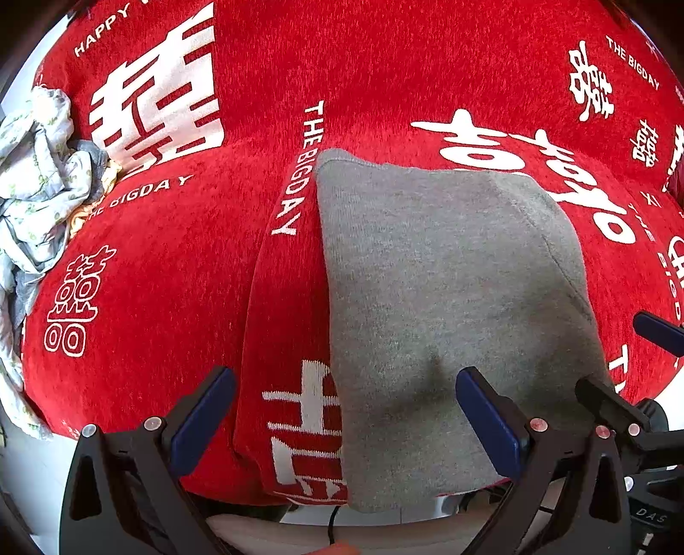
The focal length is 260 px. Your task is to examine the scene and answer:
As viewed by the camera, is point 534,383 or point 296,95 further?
point 296,95

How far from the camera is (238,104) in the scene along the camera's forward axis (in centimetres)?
35.1

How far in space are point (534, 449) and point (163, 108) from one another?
1.989 feet

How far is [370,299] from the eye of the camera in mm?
151

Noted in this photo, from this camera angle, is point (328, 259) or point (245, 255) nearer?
point (328, 259)

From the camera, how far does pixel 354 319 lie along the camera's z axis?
14.8 cm

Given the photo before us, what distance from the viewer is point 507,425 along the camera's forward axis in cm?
6.9

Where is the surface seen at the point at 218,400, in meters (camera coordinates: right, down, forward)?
(-0.050, 0.044, 0.091)

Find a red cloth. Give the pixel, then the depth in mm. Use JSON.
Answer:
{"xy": [384, 77], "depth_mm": 312}

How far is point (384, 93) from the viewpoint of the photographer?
0.337 m

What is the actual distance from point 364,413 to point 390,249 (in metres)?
0.099

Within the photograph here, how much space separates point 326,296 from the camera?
0.219m

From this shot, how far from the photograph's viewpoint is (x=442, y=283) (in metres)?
0.151

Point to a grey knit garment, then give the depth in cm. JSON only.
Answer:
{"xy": [449, 308], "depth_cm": 14.4}

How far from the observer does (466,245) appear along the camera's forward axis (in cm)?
16.2

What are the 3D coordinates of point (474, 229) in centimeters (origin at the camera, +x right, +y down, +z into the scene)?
(9.3, -4.4, 16.9)

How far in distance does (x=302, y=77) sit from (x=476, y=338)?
0.445 m

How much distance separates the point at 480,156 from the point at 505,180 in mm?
138

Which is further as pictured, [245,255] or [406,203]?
[245,255]
